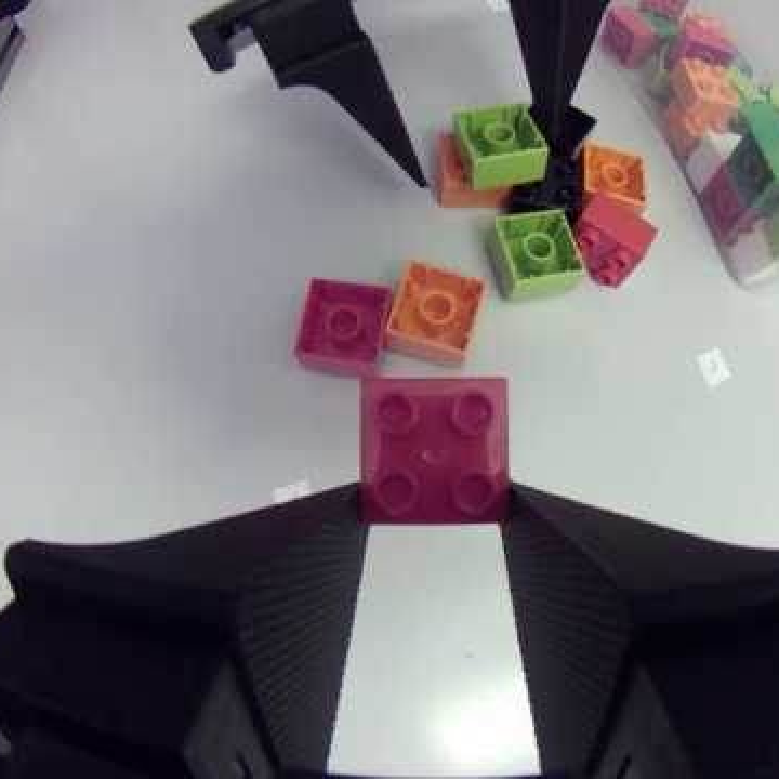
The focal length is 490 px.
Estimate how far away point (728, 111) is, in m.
0.187
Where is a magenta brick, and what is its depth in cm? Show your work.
Location: (436, 446)
Opposite edges: (360, 451), (507, 451)
Size in pixels = 507 - 360 = 147 px
True size: about 3.0 cm
Distance = focal length * true size / size in pixels = 490 * 3.0 / 147 = 10.0 cm
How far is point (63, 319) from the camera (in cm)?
19.6
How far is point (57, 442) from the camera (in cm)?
17.9
